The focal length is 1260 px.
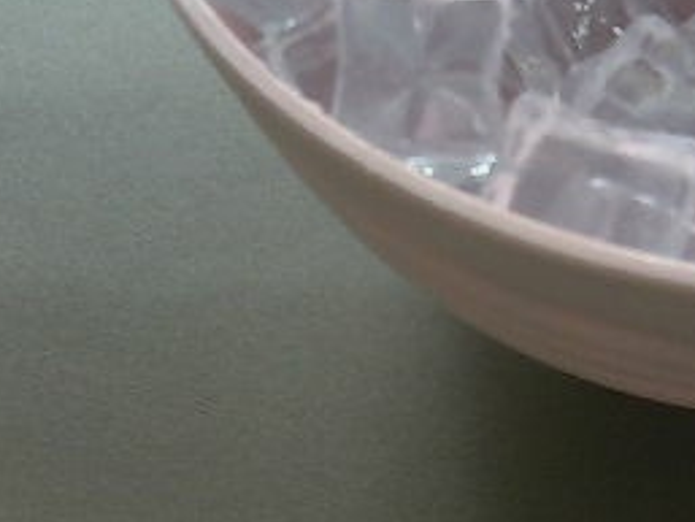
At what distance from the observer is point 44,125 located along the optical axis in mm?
279

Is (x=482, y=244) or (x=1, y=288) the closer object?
(x=482, y=244)

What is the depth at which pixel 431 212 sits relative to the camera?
0.139 meters

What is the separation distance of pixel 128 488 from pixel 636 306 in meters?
0.125

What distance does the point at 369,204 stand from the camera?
0.496 ft

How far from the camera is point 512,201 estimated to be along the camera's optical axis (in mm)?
154

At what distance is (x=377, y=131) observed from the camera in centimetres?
15.9

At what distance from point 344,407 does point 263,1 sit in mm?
85

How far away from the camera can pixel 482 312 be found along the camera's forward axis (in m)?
0.164

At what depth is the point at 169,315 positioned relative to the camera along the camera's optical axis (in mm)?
250

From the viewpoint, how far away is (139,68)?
0.933 feet

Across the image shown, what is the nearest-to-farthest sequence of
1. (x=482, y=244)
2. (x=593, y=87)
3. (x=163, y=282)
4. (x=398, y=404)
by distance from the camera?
(x=482, y=244) < (x=593, y=87) < (x=398, y=404) < (x=163, y=282)

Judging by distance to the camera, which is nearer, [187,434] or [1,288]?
[187,434]

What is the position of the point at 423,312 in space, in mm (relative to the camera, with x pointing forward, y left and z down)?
(242, -15, 10)

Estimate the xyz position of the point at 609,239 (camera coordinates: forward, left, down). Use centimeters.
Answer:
(15.0, -3.2, -0.3)

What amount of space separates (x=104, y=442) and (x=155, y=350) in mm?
20

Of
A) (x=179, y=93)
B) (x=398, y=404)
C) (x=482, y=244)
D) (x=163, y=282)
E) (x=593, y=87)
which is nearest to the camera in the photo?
(x=482, y=244)

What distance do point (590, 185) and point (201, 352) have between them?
0.361ft

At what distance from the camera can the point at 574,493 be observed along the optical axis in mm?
218

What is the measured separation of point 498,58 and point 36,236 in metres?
0.134

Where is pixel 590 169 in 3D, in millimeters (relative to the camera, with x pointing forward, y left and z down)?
(155, -30, -11)

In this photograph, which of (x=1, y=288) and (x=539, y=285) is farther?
(x=1, y=288)

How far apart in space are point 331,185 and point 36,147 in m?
0.135
